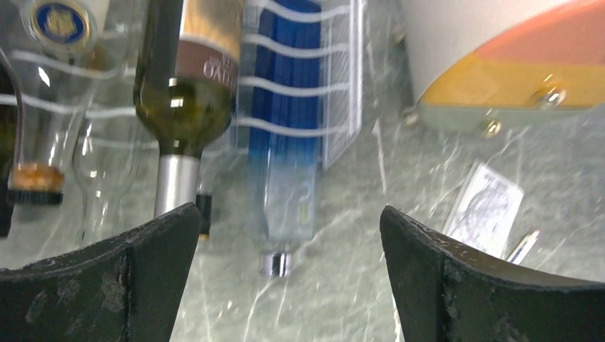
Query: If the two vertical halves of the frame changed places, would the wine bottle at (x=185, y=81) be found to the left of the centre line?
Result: no
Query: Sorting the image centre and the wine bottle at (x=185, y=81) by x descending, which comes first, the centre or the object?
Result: the centre
